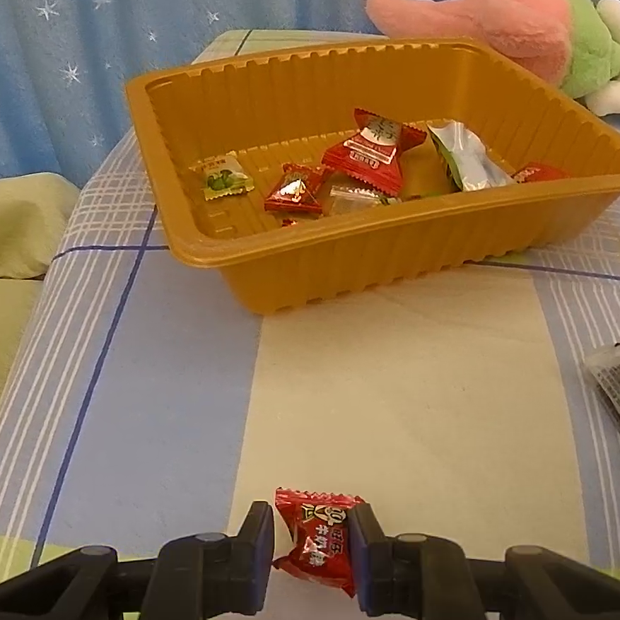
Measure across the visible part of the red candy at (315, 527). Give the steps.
Real size: about 2.8 cm
Opposite edges: (311, 581), (319, 493)
Size in pixels = sqrt((319 - 311)^2 + (581 - 493)^2) = 88 px
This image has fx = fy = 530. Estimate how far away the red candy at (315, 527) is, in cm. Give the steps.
Distance from the camera = focal length * real size / size in pixels = 530 * 2.8 / 88 = 16.9 cm
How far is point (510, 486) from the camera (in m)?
0.21
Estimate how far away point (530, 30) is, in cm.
32.0
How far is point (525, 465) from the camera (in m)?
0.21
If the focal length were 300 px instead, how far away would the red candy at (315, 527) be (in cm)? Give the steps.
Distance from the camera = focal length * real size / size in pixels = 300 * 2.8 / 88 = 9.5 cm
